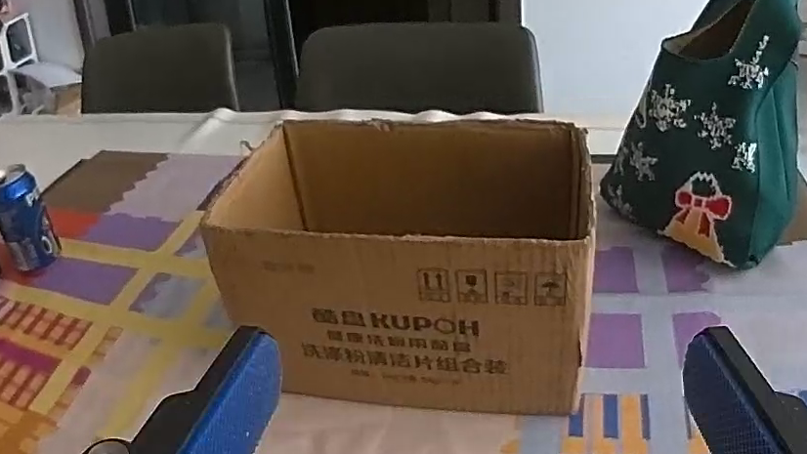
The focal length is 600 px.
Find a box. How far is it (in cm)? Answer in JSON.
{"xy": [416, 265], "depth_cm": 31.9}
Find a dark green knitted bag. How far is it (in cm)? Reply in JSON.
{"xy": [704, 167], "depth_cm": 47.6}
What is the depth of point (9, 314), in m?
0.460
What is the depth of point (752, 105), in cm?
45.6
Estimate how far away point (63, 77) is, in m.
1.792
